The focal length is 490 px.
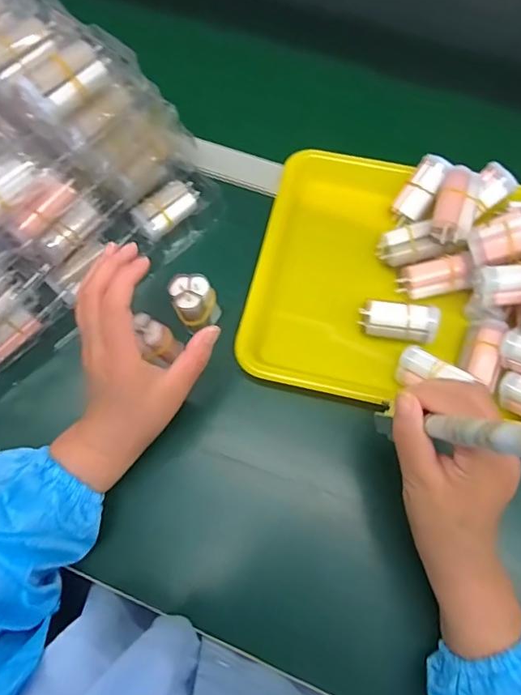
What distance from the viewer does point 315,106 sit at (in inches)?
64.60

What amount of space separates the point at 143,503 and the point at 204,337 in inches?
7.38

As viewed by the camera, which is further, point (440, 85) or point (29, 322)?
point (440, 85)

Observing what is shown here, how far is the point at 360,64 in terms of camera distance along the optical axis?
1508 millimetres

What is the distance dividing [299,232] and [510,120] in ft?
4.034

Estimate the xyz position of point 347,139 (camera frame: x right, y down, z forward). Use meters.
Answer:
(0.299, -0.718, 1.652)

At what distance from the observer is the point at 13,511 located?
1.113ft

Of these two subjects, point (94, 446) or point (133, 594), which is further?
point (133, 594)

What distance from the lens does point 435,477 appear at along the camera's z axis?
1.029ft

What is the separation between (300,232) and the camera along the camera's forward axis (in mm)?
493

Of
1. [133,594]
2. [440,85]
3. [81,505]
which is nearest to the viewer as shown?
[81,505]

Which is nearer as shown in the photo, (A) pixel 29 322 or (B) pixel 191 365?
(B) pixel 191 365

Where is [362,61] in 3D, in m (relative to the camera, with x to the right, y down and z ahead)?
(0.321, -0.902, 1.495)

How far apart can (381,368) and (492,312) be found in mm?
109

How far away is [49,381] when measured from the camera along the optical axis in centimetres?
48.4

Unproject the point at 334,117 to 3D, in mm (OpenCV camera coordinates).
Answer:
(250, -783, 1622)

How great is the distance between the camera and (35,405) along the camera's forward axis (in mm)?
487

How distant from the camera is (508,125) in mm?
1380

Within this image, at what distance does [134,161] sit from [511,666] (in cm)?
47.9

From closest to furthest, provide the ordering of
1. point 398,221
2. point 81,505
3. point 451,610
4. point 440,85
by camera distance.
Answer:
1. point 451,610
2. point 81,505
3. point 398,221
4. point 440,85

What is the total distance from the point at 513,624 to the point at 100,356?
33.0 centimetres

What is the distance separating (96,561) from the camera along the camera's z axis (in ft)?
1.413

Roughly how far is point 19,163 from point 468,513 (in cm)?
40.7
